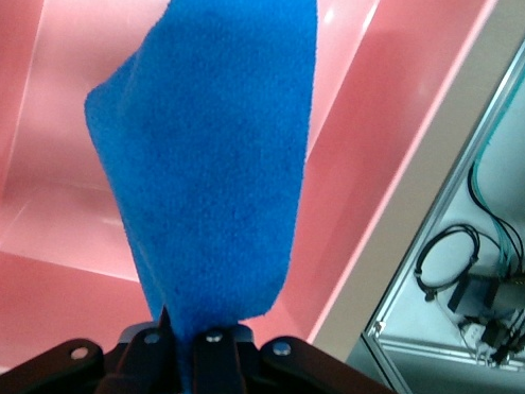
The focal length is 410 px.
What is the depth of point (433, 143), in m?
0.337
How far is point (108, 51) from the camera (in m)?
0.275
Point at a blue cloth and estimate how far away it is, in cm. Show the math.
Pixel: (198, 124)
Opposite edges: (86, 119), (306, 142)
Apparent size = sqrt((306 - 86)^2 + (142 - 119)^2) = 221 px
Actual size: about 6.8 cm
Distance = focal length * actual size / apparent size = 410 * 6.8 / 221 = 12.6 cm
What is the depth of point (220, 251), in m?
0.118
